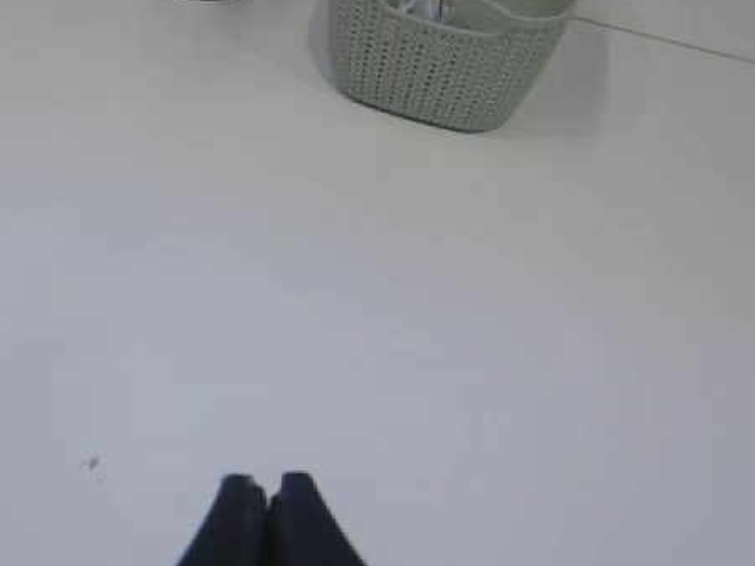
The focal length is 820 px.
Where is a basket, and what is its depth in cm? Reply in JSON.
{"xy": [452, 37], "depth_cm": 48.1}
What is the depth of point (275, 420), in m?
0.387
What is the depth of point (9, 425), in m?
0.370
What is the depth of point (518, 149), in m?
0.537
